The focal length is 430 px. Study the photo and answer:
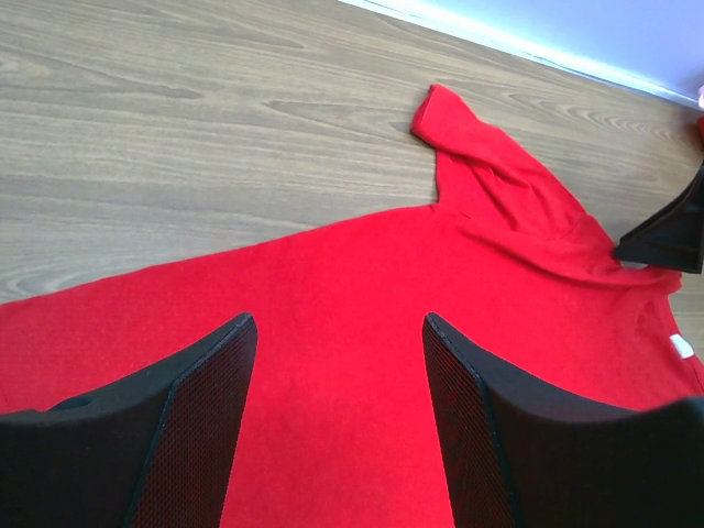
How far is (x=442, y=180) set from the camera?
0.420 metres

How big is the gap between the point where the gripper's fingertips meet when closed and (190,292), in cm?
19.0

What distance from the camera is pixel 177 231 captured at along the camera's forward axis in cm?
31.6

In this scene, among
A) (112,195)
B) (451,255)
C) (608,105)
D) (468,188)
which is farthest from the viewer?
(608,105)

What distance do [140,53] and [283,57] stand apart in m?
0.121

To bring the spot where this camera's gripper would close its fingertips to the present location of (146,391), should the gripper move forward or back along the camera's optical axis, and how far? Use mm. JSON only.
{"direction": "back", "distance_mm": 66}

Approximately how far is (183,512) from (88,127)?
0.318 meters

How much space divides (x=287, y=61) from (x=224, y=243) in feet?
0.629

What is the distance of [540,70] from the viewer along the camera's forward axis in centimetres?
53.7

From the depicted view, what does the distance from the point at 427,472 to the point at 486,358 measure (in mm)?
262

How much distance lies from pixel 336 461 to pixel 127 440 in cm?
26.3

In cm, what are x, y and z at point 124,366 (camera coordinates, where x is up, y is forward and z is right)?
(-6.3, 27.5, -14.8)

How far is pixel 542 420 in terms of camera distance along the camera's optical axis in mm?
58

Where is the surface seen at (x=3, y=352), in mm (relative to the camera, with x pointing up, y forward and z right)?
(-50, 256, -211)

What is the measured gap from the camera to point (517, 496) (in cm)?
6.5

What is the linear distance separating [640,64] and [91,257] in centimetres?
71.3

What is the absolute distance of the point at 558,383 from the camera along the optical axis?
0.398 meters

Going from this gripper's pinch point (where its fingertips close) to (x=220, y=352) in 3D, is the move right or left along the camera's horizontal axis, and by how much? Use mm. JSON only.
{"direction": "left", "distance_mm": 28}

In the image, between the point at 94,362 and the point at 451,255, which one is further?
the point at 451,255

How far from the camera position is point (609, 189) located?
51.6cm

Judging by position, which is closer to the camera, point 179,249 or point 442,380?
point 442,380

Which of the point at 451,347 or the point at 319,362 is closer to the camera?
the point at 451,347

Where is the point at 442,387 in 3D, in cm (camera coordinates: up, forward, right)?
(-3.3, 11.8, 2.4)

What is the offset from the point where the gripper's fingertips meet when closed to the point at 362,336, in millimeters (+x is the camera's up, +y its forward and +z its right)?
(-34, 192, 12)

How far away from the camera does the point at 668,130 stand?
1.985 feet

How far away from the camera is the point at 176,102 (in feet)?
1.133

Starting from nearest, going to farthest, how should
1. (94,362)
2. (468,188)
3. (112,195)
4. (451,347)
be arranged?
(451,347) → (94,362) → (112,195) → (468,188)
